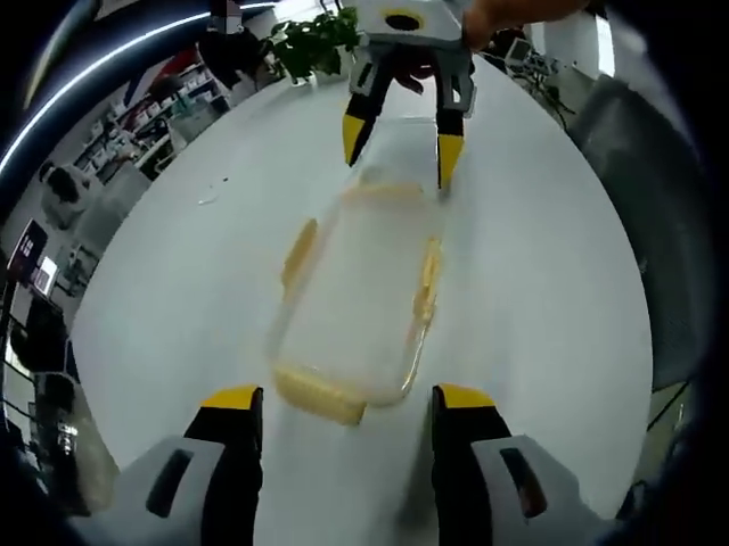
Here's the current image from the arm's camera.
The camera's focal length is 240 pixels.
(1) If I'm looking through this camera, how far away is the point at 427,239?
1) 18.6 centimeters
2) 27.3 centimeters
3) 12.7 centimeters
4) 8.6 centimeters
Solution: 1
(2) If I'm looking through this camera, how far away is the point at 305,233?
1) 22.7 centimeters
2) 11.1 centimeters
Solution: 1
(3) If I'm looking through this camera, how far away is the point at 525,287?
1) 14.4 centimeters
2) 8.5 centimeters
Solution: 1
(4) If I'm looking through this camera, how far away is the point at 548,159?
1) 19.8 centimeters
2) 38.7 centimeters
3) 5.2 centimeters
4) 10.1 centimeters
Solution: 1
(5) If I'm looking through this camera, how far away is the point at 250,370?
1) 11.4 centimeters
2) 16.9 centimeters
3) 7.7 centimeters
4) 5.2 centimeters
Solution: 2
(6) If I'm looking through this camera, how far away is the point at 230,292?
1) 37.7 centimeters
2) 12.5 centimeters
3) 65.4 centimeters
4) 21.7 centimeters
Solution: 4
